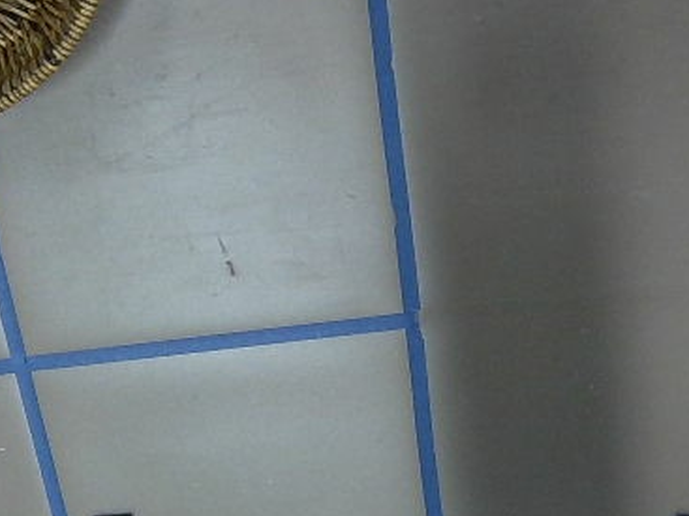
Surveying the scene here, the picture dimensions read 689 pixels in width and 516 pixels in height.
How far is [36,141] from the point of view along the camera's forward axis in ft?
1.604

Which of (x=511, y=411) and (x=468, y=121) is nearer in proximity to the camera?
(x=468, y=121)

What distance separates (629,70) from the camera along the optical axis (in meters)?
0.468

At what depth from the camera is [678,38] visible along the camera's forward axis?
46.2 cm

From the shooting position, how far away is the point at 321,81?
1.557 ft

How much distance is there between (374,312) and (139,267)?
0.460 ft

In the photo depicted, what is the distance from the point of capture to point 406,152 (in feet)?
1.596

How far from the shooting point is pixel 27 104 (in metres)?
0.482

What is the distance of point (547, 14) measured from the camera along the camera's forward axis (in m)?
0.460

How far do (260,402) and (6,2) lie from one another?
0.270 meters

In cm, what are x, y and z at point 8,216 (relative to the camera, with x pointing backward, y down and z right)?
(-50.4, -2.4, -19.5)

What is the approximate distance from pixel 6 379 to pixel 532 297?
32.3cm

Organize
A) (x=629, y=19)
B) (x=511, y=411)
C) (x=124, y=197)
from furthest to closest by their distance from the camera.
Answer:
(x=511, y=411)
(x=124, y=197)
(x=629, y=19)

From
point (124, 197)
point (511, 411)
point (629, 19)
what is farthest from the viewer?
point (511, 411)

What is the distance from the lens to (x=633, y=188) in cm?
48.9

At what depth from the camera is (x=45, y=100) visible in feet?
1.579

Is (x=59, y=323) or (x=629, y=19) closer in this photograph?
(x=629, y=19)

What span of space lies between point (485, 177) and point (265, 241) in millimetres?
130

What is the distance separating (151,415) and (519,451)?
0.229m

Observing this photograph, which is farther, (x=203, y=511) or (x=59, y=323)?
(x=203, y=511)

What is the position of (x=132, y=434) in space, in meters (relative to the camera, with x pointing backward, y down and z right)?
(-0.548, 0.111, -0.133)

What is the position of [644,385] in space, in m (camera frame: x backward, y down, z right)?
(-0.528, 0.076, 0.179)

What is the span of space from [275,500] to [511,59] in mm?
307
